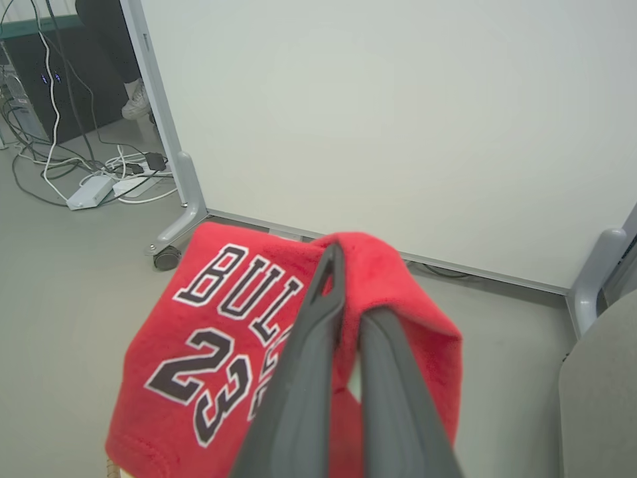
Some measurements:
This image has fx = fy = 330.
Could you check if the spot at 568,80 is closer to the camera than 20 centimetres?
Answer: no
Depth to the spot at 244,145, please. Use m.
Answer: approx. 0.752 metres
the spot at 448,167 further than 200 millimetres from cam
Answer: yes
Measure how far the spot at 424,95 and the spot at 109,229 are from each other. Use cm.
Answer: approx. 96.4 centimetres
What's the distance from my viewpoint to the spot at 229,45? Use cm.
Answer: approx. 62.8 centimetres
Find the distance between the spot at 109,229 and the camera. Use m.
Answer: approx. 1.014 metres
